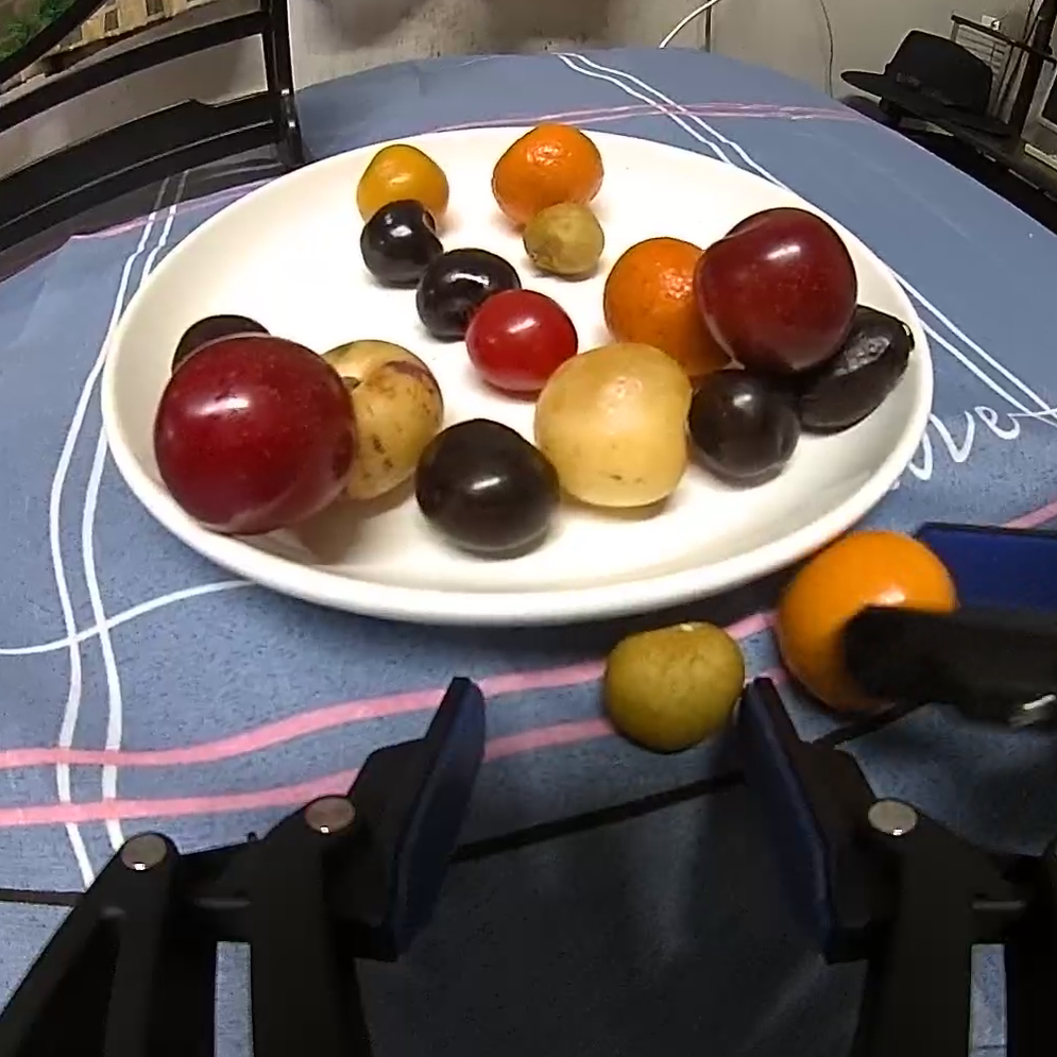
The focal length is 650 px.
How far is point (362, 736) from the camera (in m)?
0.122
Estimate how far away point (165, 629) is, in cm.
12.8
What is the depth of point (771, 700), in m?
0.109
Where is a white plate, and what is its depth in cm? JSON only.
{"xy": [280, 259], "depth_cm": 21.1}
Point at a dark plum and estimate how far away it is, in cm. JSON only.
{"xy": [458, 278], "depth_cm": 18.1}
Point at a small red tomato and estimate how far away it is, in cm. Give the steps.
Location: (523, 337)
Endpoints: (482, 376), (555, 301)
Span in the image = √((555 − 482)² + (376 − 301)²) = 105 px
Actual span ≈ 2.8 cm
Distance from the camera = focal length × actual span ÷ span in the image = 650 × 2.8 ÷ 105 = 17.3 cm
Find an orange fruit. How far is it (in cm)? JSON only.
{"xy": [859, 572], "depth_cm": 12.0}
